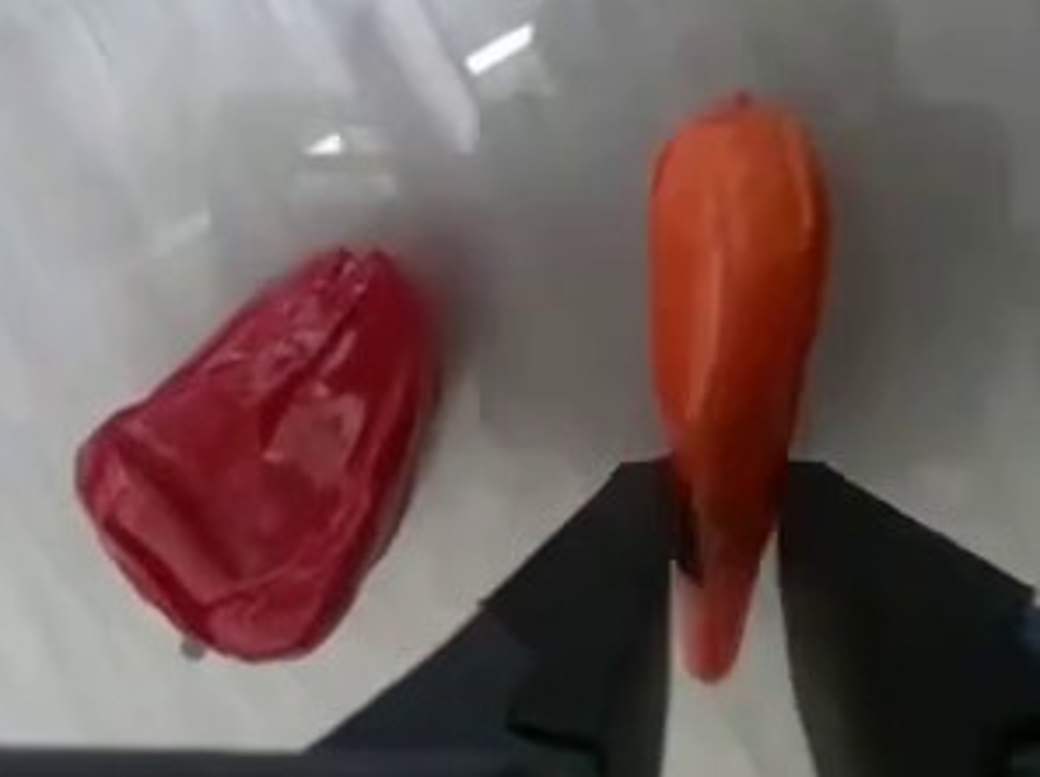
If you cropped inward from the right edge of this photo, which would be cut off first, the red berry or the orange carrot?
=> the orange carrot
Which half of the photo would a careless crop have to discard to lose the red berry, right or left?
=> left
To move the orange carrot toward the middle of the image, do I slide it right or left?
=> left
